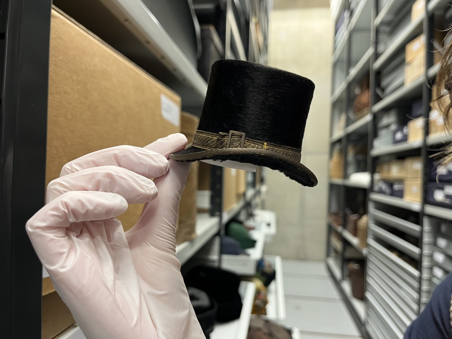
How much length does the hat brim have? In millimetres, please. Roughly 108 mm at its longest.
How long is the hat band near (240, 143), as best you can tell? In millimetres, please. It's 82 mm long.
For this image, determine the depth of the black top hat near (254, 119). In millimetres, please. 247 mm, roughly.
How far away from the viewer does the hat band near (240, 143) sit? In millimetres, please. About 243 mm.
